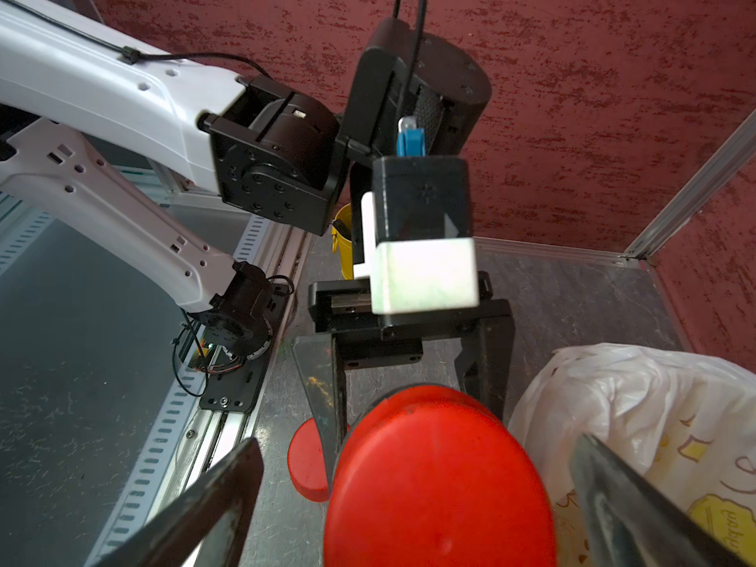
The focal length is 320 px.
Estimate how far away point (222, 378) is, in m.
0.458
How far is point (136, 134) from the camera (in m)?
0.197
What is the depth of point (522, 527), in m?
0.085
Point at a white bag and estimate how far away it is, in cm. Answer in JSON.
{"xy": [729, 450], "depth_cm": 22.5}
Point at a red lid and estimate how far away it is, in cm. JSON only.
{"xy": [439, 497], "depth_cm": 8.5}
